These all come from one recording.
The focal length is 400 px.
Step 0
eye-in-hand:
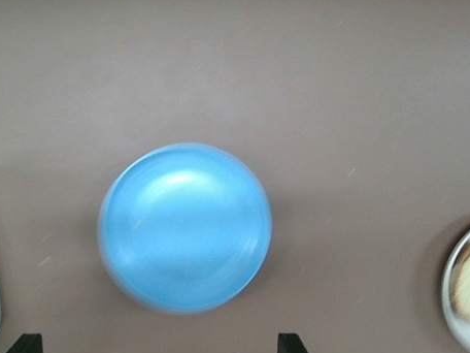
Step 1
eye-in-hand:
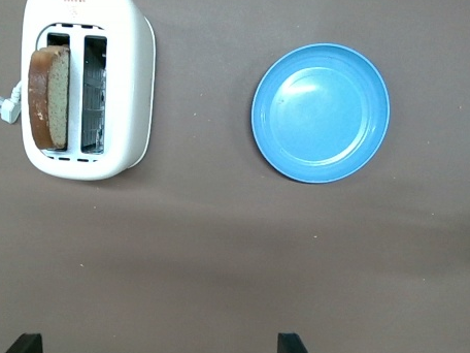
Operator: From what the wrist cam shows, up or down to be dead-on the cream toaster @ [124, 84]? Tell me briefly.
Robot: Up, in the image.
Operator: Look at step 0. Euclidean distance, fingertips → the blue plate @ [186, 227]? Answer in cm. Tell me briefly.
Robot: The gap is 32.2 cm.
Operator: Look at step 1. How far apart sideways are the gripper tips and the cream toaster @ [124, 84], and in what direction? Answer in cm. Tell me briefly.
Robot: I'd say 6.0 cm left.
